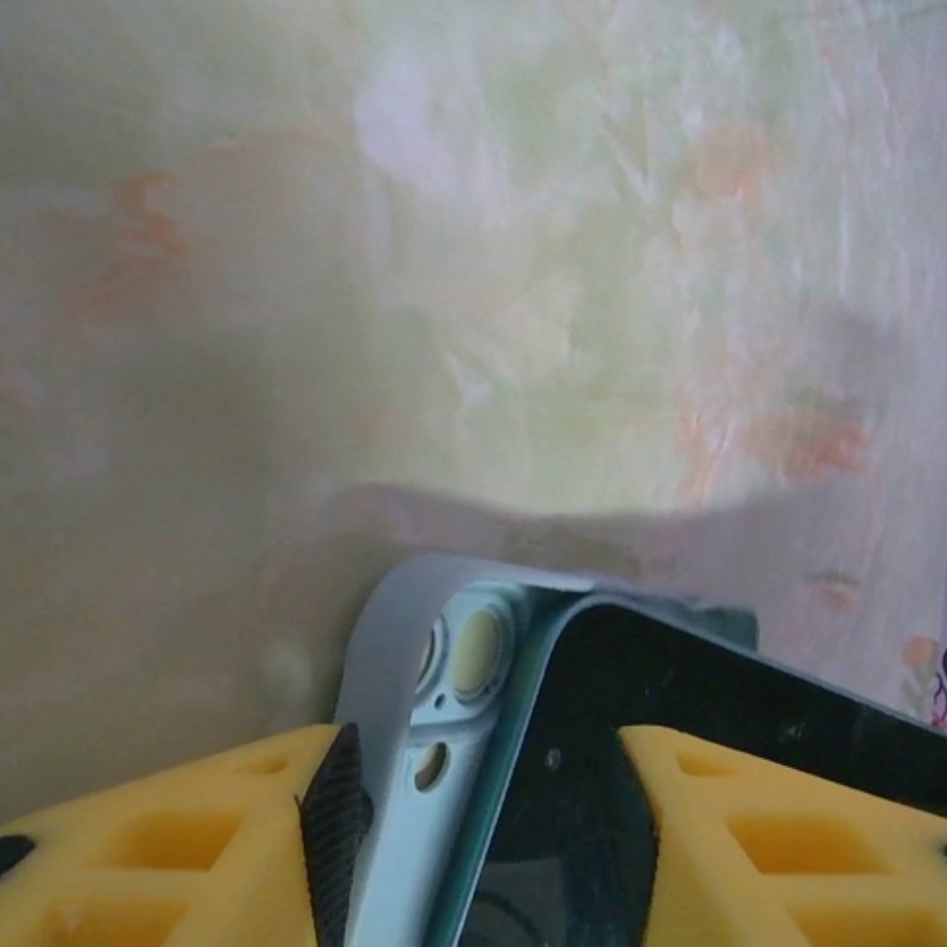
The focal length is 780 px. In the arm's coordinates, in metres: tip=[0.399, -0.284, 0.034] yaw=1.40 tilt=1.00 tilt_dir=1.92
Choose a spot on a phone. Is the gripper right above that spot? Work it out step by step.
Phone: at (612, 669)
Going straight down, the gripper lands at: (415, 694)
Gap right in the picture: about 0.044 m
Gap up in the picture: about -0.007 m (measured in the arm's xy plane; from this camera angle, the point appears above the landing spot)
Picture right, in the arm's axes = (cos(yaw), sin(yaw)) = (cos(1.40), sin(1.40)) = (0.170, 0.985)
Picture up, in the arm's axes = (-sin(yaw), cos(yaw)) = (-0.985, 0.170)
Move = gap right * picture right + gap up * picture up = 0.044 * (0.170, 0.985) + (-0.007) * (-0.985, 0.170) = (0.014, 0.042) m
Goal = tip + move = (0.399, -0.284) + (0.014, 0.042) = (0.413, -0.242) m
Length of the move = sqrt(0.014^2 + 0.042^2) = 0.044 m
Lined up (within 0.02 m)? 0.044 >= 0.02, so no
